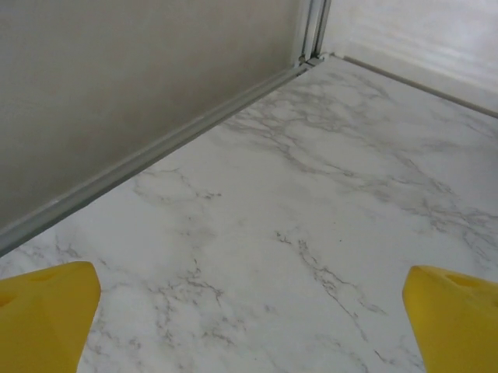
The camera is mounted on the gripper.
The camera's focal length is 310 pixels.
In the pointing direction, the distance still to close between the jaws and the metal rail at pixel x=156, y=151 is 24 centimetres.
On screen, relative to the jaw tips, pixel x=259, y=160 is higher.
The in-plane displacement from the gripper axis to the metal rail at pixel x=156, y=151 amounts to 10 centimetres left and 6 centimetres down.
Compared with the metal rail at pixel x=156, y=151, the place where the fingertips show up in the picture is lower.
